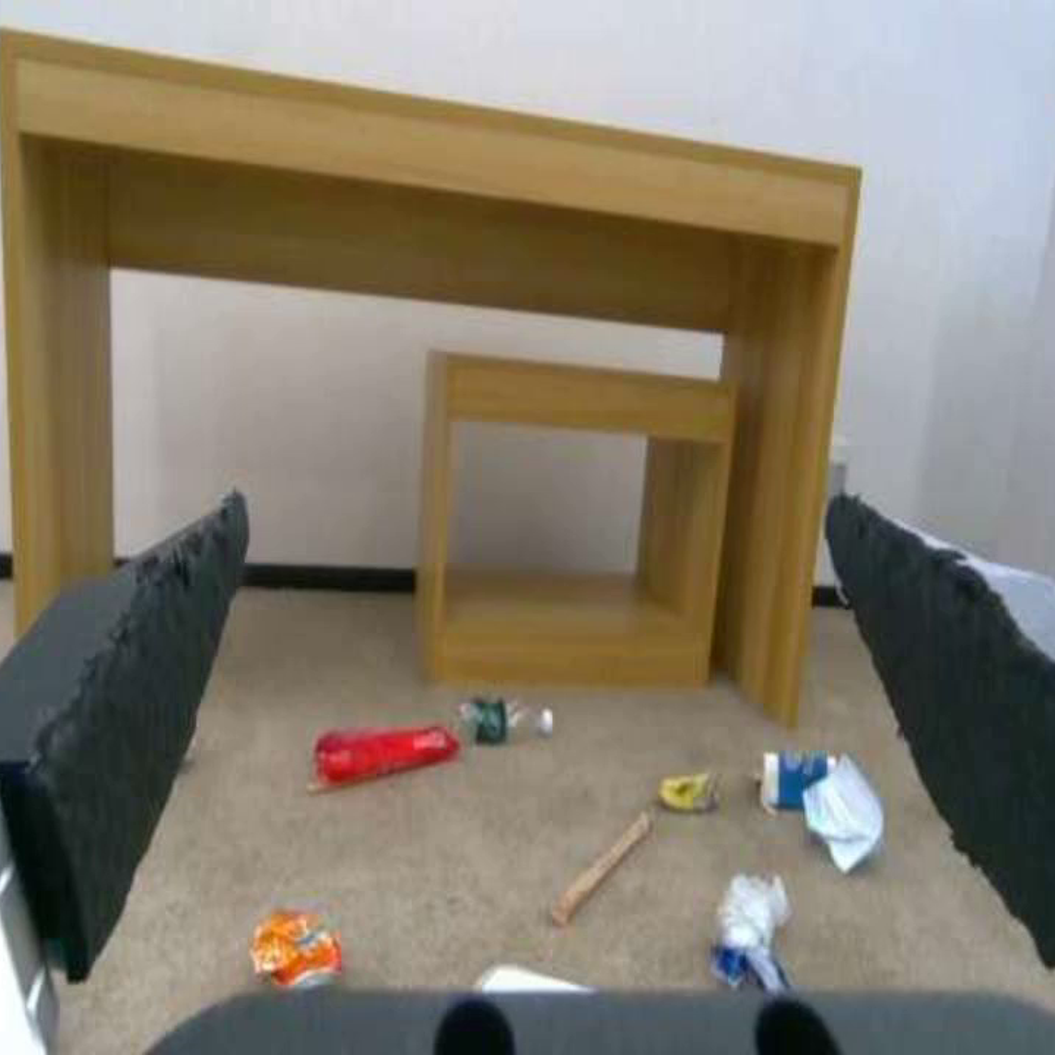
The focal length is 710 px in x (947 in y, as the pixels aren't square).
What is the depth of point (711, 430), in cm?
138.5
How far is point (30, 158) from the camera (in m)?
1.001
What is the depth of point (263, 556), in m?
1.743
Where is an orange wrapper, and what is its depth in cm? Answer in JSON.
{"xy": [293, 950], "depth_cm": 69.8}
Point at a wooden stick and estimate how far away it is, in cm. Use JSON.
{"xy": [597, 874], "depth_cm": 88.3}
